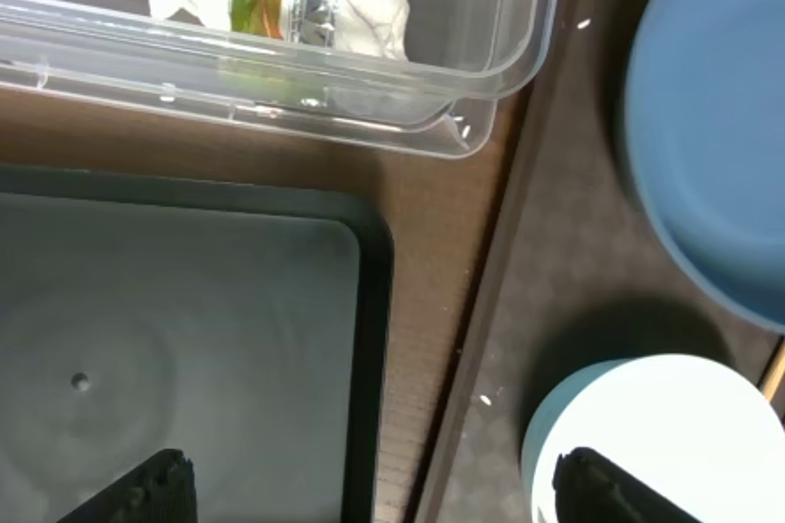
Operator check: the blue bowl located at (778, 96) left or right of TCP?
right
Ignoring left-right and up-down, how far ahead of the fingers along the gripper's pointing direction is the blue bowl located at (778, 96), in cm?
23.3
